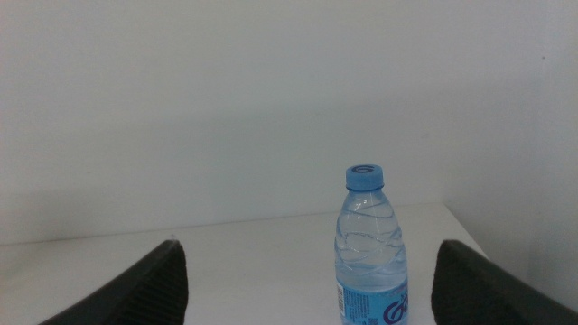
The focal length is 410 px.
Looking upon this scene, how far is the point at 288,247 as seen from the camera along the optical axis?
579 mm

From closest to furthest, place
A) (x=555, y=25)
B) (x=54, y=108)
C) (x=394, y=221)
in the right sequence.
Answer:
1. (x=394, y=221)
2. (x=555, y=25)
3. (x=54, y=108)

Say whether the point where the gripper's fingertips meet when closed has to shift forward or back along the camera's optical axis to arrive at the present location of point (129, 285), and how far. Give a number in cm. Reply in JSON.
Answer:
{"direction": "back", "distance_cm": 3.1}

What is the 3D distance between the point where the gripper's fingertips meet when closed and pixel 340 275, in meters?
0.267

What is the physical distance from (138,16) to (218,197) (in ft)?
0.957

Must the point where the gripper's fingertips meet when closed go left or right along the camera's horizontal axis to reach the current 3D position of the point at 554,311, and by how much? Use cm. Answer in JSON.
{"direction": "right", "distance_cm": 4.5}

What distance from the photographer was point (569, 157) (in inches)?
21.49

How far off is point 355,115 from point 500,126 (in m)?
0.219

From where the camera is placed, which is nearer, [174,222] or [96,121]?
[96,121]

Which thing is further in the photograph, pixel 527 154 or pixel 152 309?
pixel 527 154

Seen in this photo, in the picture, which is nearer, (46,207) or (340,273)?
(340,273)

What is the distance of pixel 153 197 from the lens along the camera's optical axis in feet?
2.183

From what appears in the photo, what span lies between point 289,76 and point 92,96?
0.295 m

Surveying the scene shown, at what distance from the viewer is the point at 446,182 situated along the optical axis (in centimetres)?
64.8

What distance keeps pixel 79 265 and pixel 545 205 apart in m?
0.690

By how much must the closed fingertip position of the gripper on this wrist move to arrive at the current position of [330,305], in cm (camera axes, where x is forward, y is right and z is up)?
(32.8, 4.6, -12.2)

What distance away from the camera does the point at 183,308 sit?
116mm

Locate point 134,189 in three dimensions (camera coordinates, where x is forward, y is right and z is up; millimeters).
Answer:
(661, -240, -40)

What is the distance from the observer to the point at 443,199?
658 mm

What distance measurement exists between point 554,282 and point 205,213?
546 mm

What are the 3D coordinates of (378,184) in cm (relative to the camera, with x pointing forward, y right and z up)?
(35.1, 8.3, -1.7)

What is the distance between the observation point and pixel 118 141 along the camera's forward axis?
2.082ft

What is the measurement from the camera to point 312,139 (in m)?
0.628

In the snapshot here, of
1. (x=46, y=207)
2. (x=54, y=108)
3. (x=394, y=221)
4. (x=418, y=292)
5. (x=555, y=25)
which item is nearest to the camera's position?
(x=394, y=221)

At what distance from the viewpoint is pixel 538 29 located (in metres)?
0.568

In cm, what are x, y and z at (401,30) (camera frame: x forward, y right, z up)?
(57.2, 16.6, 18.7)

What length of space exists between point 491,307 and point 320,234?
1.727 feet
